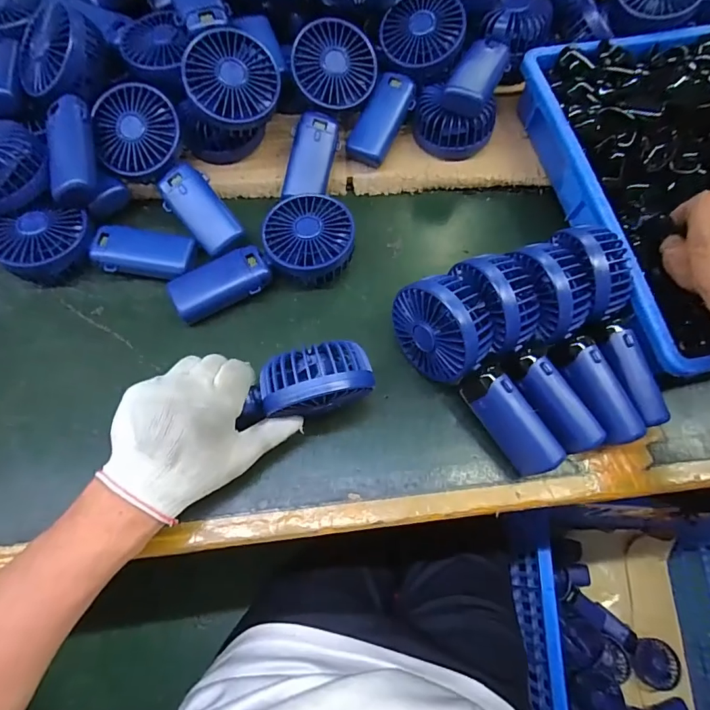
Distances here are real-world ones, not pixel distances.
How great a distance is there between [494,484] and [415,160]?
1.149 ft

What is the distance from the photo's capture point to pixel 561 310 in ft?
1.194

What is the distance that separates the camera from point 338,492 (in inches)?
14.72

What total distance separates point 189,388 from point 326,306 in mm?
168

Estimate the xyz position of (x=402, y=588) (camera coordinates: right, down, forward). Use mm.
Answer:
(61, 298, 574)

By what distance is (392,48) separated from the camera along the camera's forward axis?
474 millimetres

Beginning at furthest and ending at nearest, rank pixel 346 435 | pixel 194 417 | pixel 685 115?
pixel 685 115 → pixel 346 435 → pixel 194 417

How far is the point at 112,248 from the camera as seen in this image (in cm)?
42.5

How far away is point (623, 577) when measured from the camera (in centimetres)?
98.9

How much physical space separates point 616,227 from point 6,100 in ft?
1.907

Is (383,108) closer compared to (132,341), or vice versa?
(132,341)

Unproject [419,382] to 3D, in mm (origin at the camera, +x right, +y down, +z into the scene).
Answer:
(59, 26, 413)

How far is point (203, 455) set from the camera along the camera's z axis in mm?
320

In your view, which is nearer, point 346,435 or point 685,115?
point 346,435

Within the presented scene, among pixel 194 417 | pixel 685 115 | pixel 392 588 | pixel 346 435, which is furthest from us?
pixel 392 588

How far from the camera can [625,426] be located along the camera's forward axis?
355 millimetres

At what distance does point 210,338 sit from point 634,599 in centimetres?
106.4

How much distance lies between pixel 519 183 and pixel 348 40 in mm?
234

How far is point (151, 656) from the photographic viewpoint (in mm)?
864

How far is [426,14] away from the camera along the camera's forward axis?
0.461 meters

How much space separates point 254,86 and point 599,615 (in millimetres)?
1096

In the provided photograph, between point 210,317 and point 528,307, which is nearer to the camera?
point 528,307

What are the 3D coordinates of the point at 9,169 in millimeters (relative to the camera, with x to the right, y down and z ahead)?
(-302, -162, 394)
